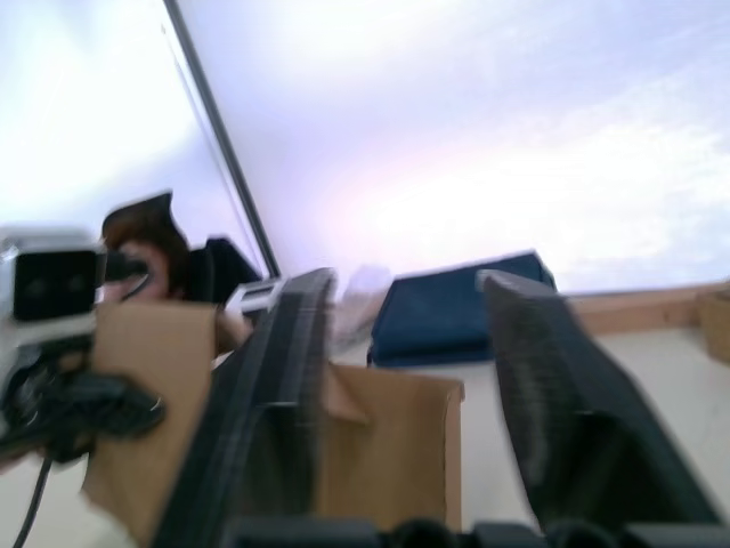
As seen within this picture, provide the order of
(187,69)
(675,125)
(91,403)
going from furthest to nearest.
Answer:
(187,69) → (675,125) → (91,403)

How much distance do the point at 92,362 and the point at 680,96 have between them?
2.461ft

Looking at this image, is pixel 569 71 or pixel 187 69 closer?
pixel 569 71

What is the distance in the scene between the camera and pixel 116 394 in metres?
0.185

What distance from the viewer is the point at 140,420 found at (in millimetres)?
178

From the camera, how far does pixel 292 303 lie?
7.9 centimetres

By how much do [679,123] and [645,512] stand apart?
73.4 centimetres

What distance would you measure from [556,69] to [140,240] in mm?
810

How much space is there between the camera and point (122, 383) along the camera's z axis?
0.614ft

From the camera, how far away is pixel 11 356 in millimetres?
207

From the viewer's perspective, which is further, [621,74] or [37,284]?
[621,74]

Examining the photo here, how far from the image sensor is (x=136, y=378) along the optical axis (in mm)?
187

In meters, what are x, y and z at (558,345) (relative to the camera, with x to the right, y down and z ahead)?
(0.030, 0.011, 0.069)

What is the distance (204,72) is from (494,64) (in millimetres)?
609

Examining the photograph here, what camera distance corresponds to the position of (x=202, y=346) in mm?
164

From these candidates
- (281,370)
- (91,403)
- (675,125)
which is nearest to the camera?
(281,370)

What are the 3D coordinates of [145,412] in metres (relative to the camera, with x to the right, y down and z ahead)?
(-0.089, 0.057, 0.177)

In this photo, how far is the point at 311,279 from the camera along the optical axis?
9.1 cm

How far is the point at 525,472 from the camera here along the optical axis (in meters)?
0.073

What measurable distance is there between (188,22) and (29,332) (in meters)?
0.921

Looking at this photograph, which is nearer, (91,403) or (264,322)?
(264,322)

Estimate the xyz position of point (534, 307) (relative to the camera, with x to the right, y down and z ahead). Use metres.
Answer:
(0.029, 0.006, 0.076)

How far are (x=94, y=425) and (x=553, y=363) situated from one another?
19.5 centimetres
